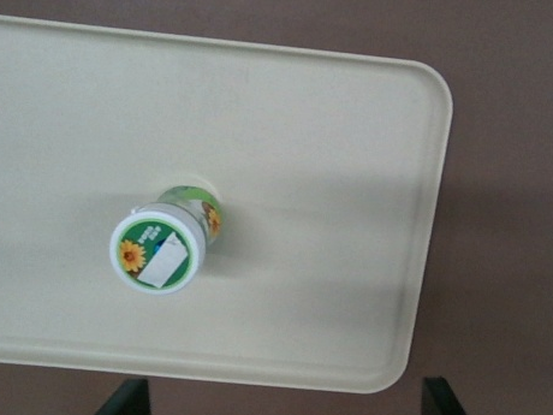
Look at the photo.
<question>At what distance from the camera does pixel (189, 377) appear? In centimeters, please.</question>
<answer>roughly 39.7 cm</answer>
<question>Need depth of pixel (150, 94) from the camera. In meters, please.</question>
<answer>roughly 0.343 m</answer>
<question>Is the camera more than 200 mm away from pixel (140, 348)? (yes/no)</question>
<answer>yes</answer>
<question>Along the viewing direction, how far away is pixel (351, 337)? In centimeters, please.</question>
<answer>roughly 38.0 cm</answer>
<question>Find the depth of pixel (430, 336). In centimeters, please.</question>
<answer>roughly 37.8 cm</answer>
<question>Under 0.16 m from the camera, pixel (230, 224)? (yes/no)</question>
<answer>no</answer>
